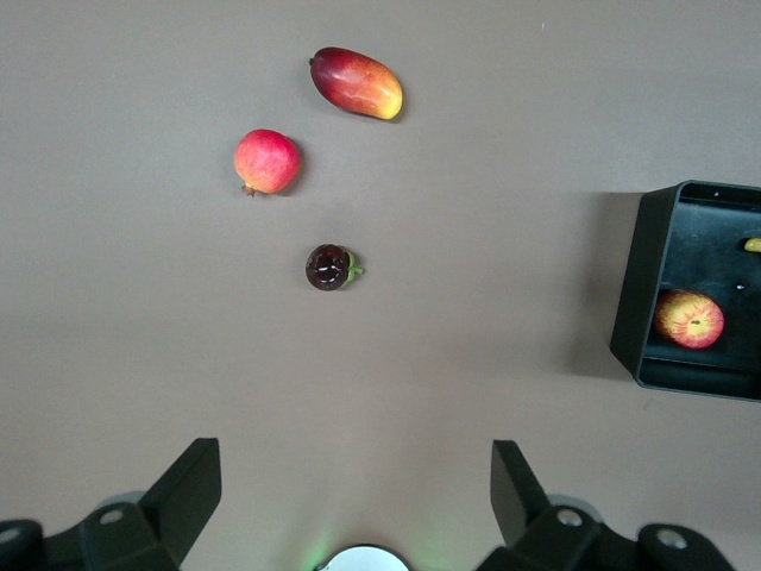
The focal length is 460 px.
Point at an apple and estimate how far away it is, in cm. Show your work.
Position in the image: (687, 318)
Opposite edges: (684, 346), (693, 292)
Size in the image = sqrt((693 - 684)^2 + (346 - 292)^2) = 55 px
True size: about 6.8 cm
Distance = focal length * true size / size in the image = 460 * 6.8 / 55 = 56.9 cm
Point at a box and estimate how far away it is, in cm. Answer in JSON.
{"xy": [693, 228], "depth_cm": 60.2}
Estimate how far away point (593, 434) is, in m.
0.663
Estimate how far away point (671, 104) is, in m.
0.577
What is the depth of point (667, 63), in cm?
56.9
